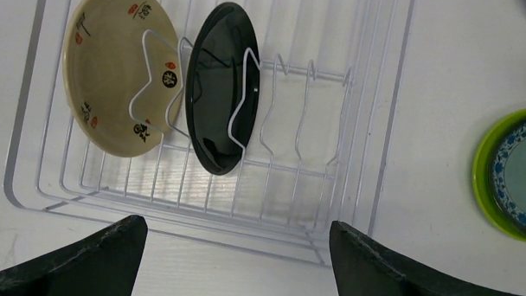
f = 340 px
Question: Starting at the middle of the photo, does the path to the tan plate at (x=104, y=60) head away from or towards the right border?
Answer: away from

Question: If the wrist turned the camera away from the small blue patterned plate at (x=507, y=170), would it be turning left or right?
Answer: left

